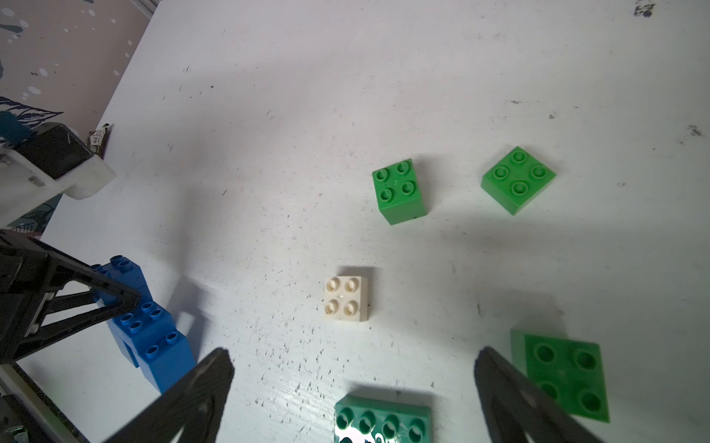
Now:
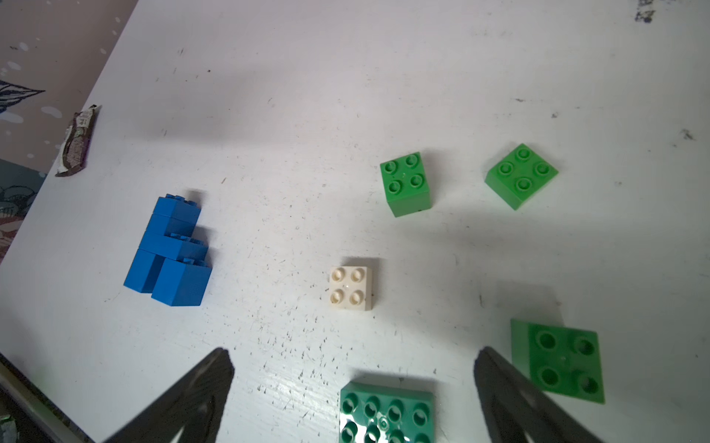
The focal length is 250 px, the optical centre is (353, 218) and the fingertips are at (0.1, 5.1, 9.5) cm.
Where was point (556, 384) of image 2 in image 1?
[555, 399]
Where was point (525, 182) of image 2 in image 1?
[521, 186]
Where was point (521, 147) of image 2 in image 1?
[517, 150]
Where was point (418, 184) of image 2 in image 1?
[409, 191]
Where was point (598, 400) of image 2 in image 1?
[602, 418]
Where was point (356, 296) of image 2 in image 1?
[350, 307]
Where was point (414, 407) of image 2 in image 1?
[410, 422]
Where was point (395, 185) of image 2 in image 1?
[387, 193]
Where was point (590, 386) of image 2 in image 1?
[592, 403]
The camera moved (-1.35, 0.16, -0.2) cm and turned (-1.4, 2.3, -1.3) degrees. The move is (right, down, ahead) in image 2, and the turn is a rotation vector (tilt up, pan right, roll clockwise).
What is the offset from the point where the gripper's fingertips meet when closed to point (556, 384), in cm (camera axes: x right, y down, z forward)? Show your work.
Match in image 1: (555, 399)
Lens distortion: small
With the camera's turn undone = (555, 399) rotated by (1.4, -2.3, 1.3) degrees = (532, 389)
Parallax in x = 532 - 556 = -24 px
Pixels from centre = 532 - 353 = 179 px
Depth = (focal length * move right - pixels from centre * move ahead) / parallax = (250 * (-1.35) - 179 * (-0.2)) / (-24) = (-337.5 - (-35.8)) / (-24) = -301.7 / (-24) = 12.6 cm
Right of the camera ≈ 10.3 cm
Down from the camera ≈ 7.8 cm
Offset = (right, down, depth) - fingertips = (10.3, 7.8, 12.6) - (0.1, 5.1, 9.5) = (10.2, 2.7, 3.1) cm
Between the fingers? no
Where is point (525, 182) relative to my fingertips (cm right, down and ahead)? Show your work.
Match in image 1: (521, 186)
Lens distortion: small
With the camera's turn undone = (521, 186) rotated by (1.4, -2.3, 1.3) degrees = (508, 184)
Parallax in x = 508 - 525 = -17 px
Pixels from centre = 508 - 353 = 155 px
Depth = (focal length * move right - pixels from centre * move ahead) / parallax = (250 * (-1.35) - 155 * (-0.2)) / (-17) = (-337.5 - (-31)) / (-17) = -306.5 / (-17) = 18.0 cm
Right of the camera ≈ 12.4 cm
Down from the camera ≈ -2.4 cm
Offset = (right, down, depth) - fingertips = (12.4, -2.4, 18.0) - (0.1, 5.1, 9.5) = (12.3, -7.5, 8.5) cm
Between the fingers? no
